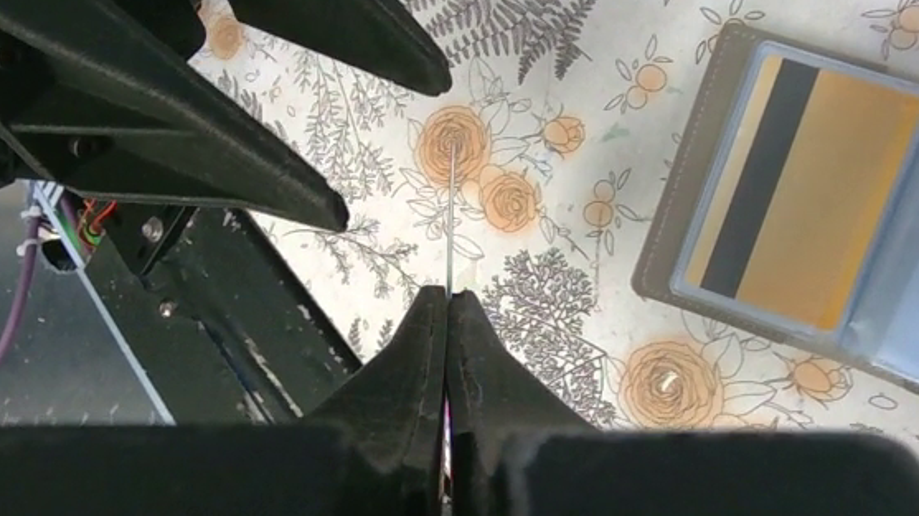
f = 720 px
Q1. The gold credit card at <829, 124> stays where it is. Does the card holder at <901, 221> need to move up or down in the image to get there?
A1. Up

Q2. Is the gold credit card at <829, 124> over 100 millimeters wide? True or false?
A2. False

